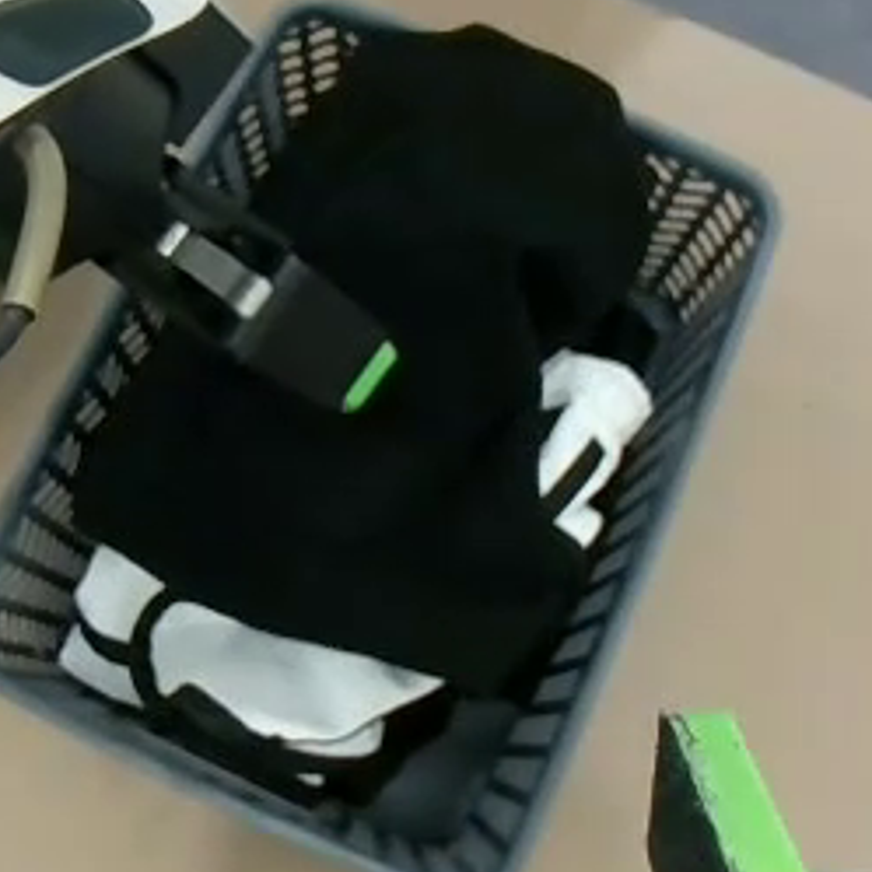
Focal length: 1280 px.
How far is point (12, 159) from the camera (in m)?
0.259
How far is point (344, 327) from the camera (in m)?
0.319
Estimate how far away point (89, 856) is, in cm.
54.0
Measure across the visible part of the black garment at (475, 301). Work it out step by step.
Real span ~ 22.2 cm
Edges: (263, 624), (614, 92)
Span in pixels = sqrt((614 - 263)**2 + (624 - 92)**2) = 637 px
